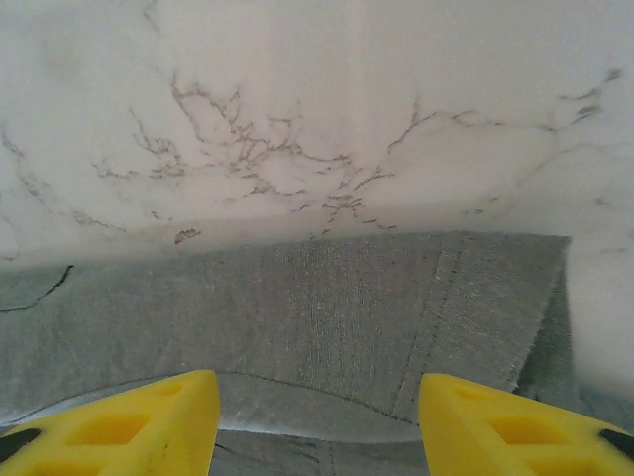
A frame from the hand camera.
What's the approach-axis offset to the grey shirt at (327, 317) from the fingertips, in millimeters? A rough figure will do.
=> approx. 47 millimeters
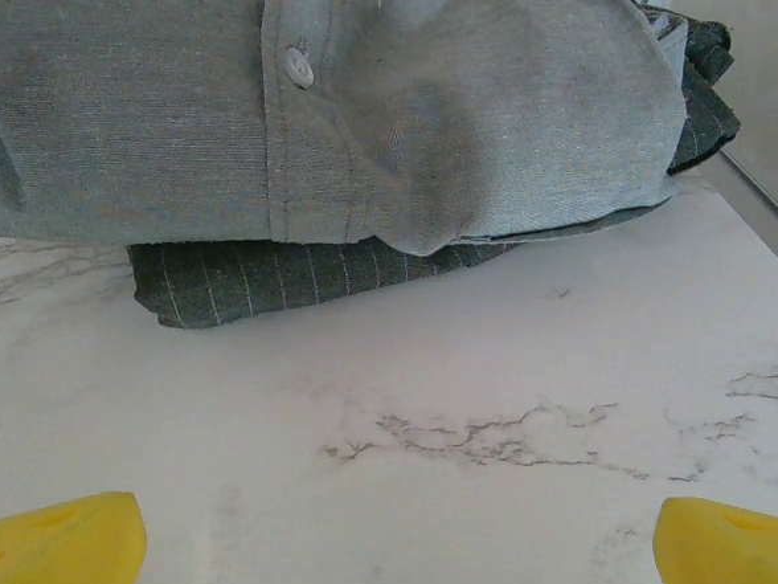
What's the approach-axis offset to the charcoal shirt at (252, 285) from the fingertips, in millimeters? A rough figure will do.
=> approx. 96 millimeters
